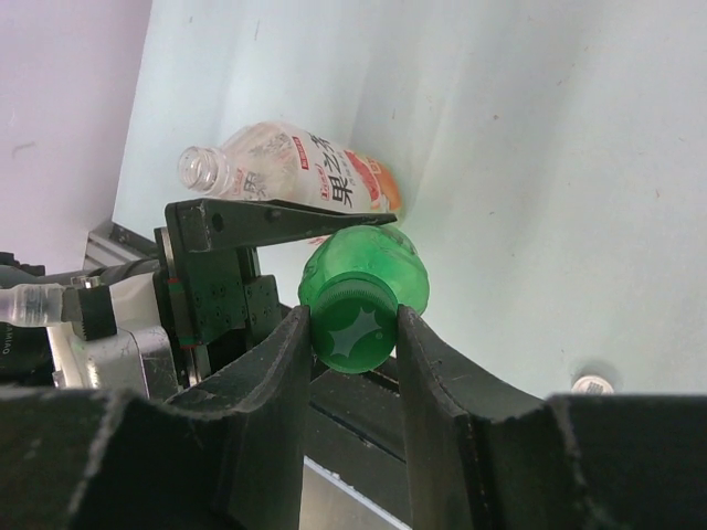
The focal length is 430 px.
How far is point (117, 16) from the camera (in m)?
0.667
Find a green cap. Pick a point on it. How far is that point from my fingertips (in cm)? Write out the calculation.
Where the fingertips would meet: at (354, 316), depth ≈ 14.9 cm
Green cap: at (355, 309), depth ≈ 13.9 cm
Forward = object depth - fingertip depth = 13.9 - 14.9 = -1.0 cm
Right of the fingertips ≈ 0.0 cm
Down from the fingertips ≈ -0.3 cm
Distance = √(forward² + right² + down²) = √((-1.0)² + 0.0² + (-0.3)²) = 1.0 cm
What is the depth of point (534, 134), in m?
0.372
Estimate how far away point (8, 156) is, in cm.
61.3
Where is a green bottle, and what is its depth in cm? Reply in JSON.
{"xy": [369, 286], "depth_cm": 14.2}
